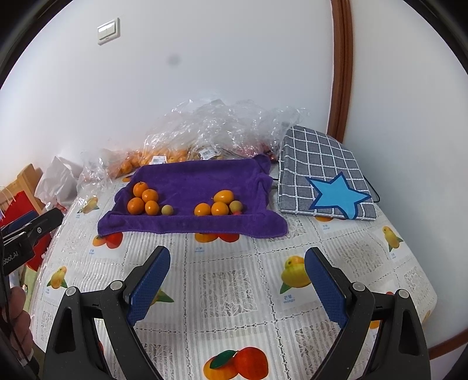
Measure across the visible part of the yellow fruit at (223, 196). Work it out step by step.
Physical size: about 4.0 cm
Edges: (215, 195), (234, 198)
Apparent size = sqrt((234 - 215)^2 + (198 - 195)^2) = 19 px
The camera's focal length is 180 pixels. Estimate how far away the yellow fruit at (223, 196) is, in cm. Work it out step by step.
Depth = focal length * physical size / apparent size = 180 * 4.0 / 19 = 37.9 cm
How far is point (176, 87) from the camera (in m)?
0.48
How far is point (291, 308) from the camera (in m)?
0.21
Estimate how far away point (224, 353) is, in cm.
17.0
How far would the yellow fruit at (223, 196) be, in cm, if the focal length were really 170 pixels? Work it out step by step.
Depth = focal length * physical size / apparent size = 170 * 4.0 / 19 = 35.8 cm
